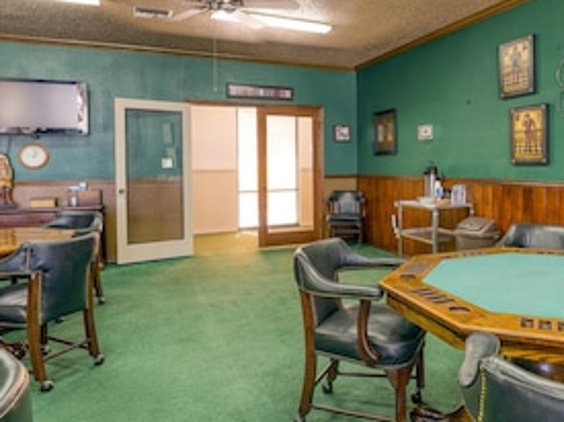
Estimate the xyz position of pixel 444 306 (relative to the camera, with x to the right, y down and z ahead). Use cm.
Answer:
(57, 32, 153)

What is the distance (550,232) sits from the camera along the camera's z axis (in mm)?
2529

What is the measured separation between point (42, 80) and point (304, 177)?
3.96 m

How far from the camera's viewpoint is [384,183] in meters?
6.54

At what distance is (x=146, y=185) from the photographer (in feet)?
22.0

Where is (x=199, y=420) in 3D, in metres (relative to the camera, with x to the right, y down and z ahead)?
(-0.36, 1.04, 2.52)

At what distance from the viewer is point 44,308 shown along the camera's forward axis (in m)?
3.04

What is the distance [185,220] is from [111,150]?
133 centimetres

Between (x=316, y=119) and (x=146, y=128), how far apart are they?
96.8 inches

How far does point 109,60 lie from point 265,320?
4428mm

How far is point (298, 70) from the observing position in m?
7.15

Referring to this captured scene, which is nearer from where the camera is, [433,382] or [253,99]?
[433,382]

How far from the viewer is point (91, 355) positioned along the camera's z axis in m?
3.40

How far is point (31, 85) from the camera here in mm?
6218

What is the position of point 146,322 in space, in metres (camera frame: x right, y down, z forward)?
(-1.02, 0.88, 4.11)

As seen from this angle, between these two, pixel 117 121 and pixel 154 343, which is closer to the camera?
pixel 154 343

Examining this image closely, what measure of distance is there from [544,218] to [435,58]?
8.13ft

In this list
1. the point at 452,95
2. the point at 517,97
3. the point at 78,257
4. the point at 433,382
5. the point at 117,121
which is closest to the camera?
the point at 433,382

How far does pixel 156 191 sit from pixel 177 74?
1.66 m

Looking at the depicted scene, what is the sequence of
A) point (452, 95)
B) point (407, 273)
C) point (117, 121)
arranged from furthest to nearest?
1. point (117, 121)
2. point (452, 95)
3. point (407, 273)

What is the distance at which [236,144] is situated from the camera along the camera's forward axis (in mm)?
8837

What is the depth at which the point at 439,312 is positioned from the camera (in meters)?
1.47
